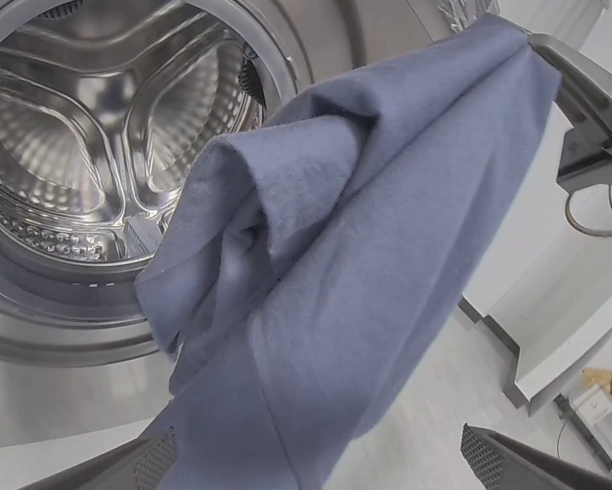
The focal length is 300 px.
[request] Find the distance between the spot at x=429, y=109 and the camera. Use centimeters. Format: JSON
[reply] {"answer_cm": 11.4}
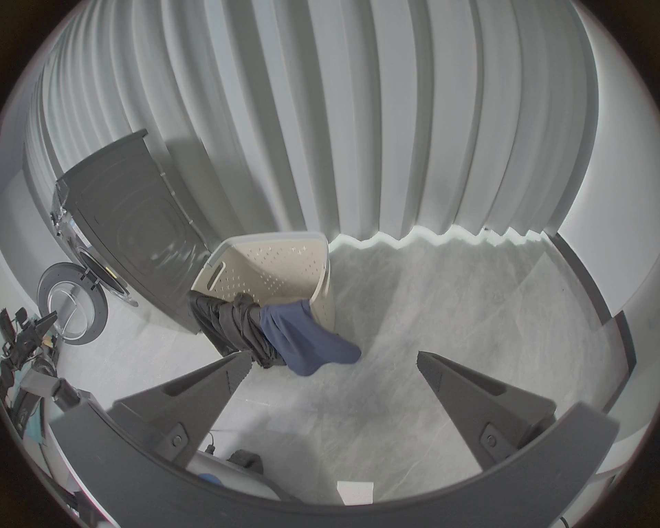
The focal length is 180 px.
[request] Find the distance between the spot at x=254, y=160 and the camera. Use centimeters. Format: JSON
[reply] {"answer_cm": 68.4}
